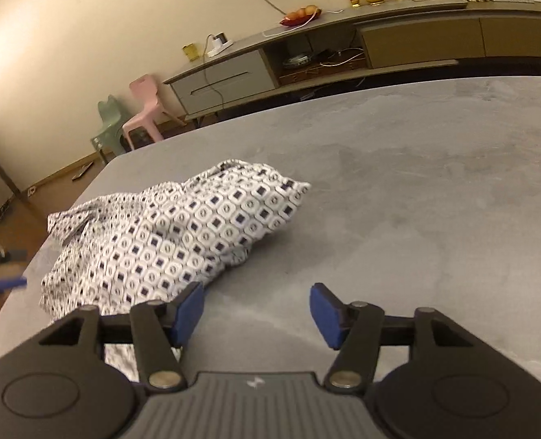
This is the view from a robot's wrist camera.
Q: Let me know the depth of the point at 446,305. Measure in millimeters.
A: 148 mm.
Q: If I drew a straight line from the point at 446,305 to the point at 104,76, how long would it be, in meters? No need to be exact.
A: 2.64 m.
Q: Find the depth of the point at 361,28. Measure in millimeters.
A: 1093 mm.
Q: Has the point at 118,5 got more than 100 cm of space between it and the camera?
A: Yes.
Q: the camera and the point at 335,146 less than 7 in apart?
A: No.
